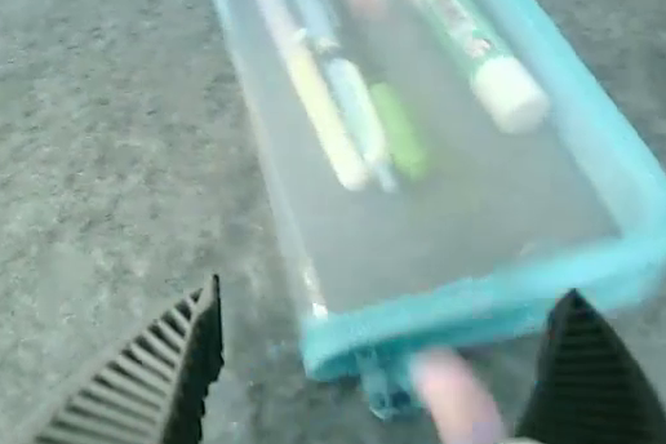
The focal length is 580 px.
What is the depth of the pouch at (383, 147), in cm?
19.4
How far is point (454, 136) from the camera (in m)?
0.206
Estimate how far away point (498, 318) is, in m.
0.156
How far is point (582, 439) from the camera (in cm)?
8.1
